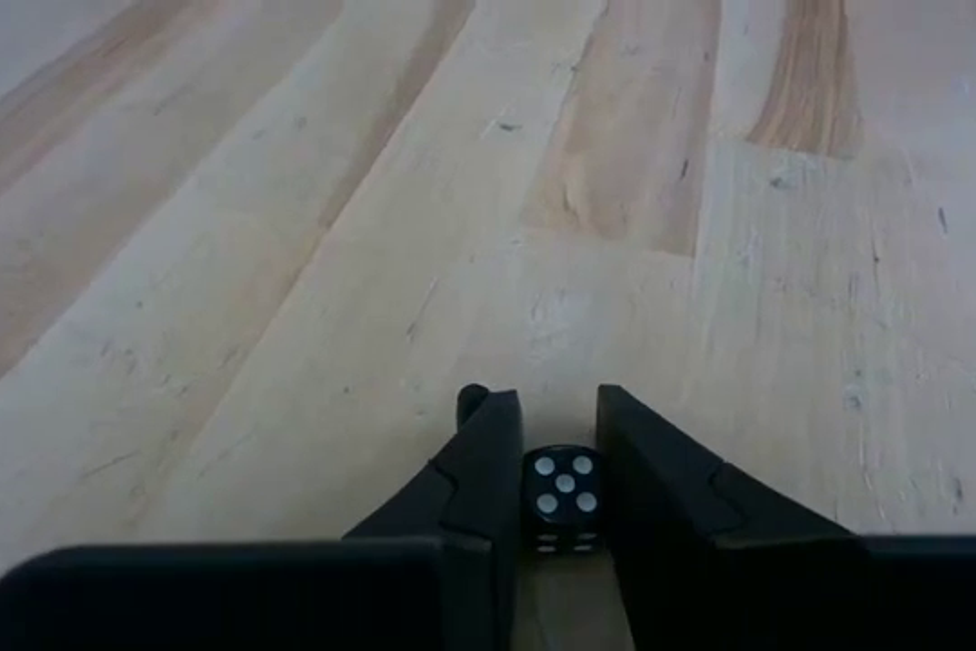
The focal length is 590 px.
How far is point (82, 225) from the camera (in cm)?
14.4
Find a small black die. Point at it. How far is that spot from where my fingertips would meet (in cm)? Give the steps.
Where the fingertips would meet: at (571, 423), depth ≈ 10.9 cm
Small black die: at (563, 498), depth ≈ 8.9 cm
Forward = object depth - fingertip depth = 8.9 - 10.9 = -2.0 cm
Right of the fingertips ≈ -0.3 cm
Down from the fingertips ≈ 0.8 cm
Distance = sqrt(forward^2 + right^2 + down^2) = sqrt((-2.0)^2 + (-0.3)^2 + 0.8^2) = 2.2 cm
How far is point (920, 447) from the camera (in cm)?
10.7
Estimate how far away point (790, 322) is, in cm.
12.4
